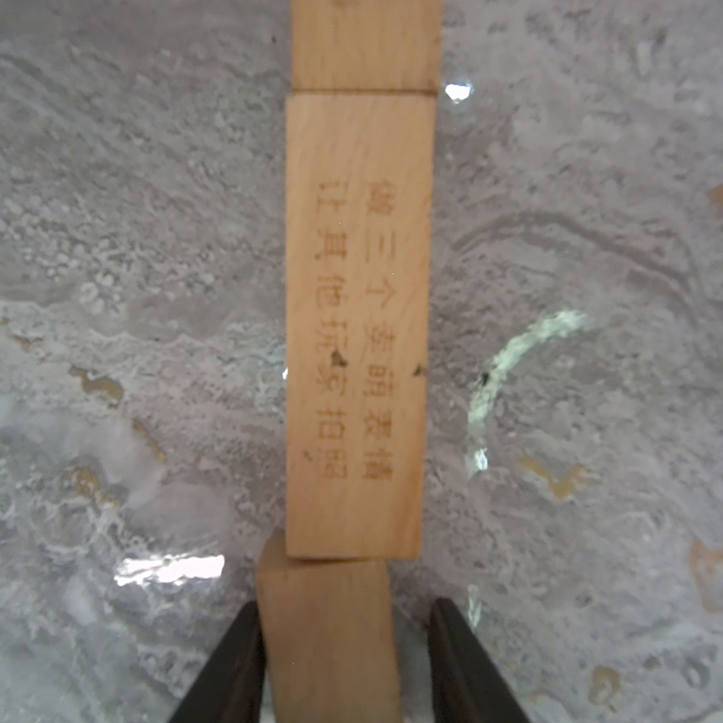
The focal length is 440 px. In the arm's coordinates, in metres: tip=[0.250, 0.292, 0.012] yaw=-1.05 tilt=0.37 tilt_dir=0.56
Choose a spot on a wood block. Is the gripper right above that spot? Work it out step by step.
Wood block: at (327, 670)
Spot straight below the gripper: (345, 627)
Gap right in the image ≈ -0.004 m
Gap up in the image ≈ 0.001 m
Image right, in the arm's axes = (cos(yaw), sin(yaw)) = (cos(-1.05), sin(-1.05)) = (0.498, -0.867)
Image up, in the arm's axes = (-sin(yaw), cos(yaw)) = (0.867, 0.498)
Move = gap right · image right + gap up · image up = -0.004 · (0.498, -0.867) + 0.001 · (0.867, 0.498) = (-0.001, 0.004) m
New position = tip + move = (0.250, 0.292) + (-0.001, 0.004) = (0.249, 0.296) m
Distance to move = √((-0.001)² + 0.004²) = 0.004 m
Lined up (within 0.02 m)? 0.004 < 0.02, so yes
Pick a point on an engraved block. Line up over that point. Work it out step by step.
Engraved block: at (356, 331)
Spot straight below the gripper: (345, 627)
Gap right in the image ≈ 0.002 m
Gap up in the image ≈ 0.059 m
Image right, in the arm's axes = (cos(yaw), sin(yaw)) = (cos(-1.05), sin(-1.05)) = (0.498, -0.867)
Image up, in the arm's axes = (-sin(yaw), cos(yaw)) = (0.867, 0.498)
Move = gap right · image right + gap up · image up = 0.002 · (0.498, -0.867) + 0.059 · (0.867, 0.498) = (0.052, 0.028) m
New position = tip + move = (0.250, 0.292) + (0.052, 0.028) = (0.302, 0.320) m
Distance to move = √(0.052² + 0.028²) = 0.059 m
Lined up to begin with (within 0.02 m)? 0.059 ≥ 0.02, so no
